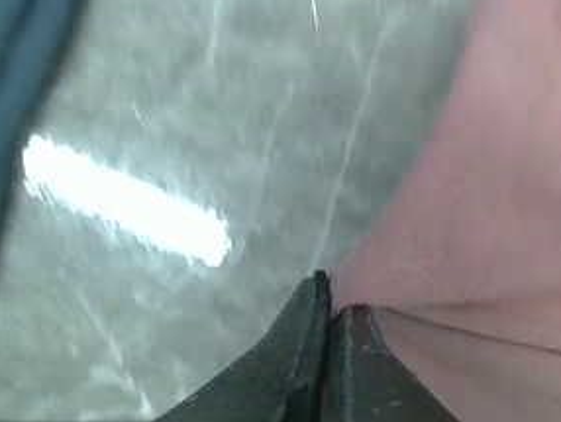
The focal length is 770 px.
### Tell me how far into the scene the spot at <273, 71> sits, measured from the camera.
9.0 in

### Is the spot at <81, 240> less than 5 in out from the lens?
no

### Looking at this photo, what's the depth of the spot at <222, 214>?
9.3 in

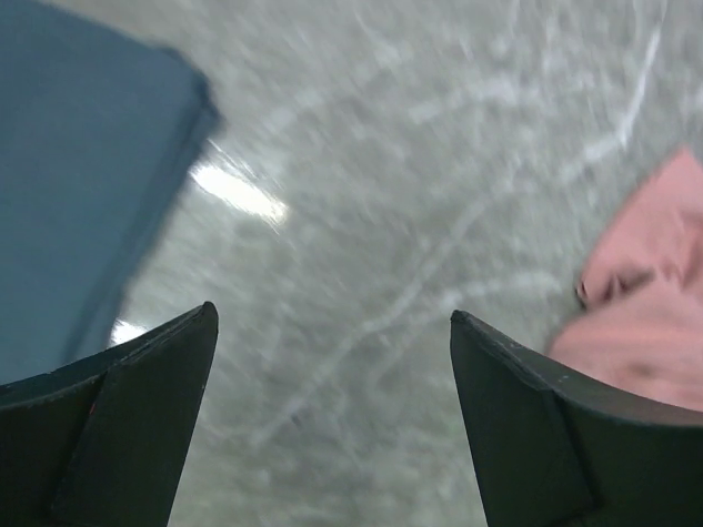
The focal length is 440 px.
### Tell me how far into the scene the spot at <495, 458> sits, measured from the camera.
4.1 in

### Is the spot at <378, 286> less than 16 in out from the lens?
yes

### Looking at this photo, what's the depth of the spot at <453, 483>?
12.2 in

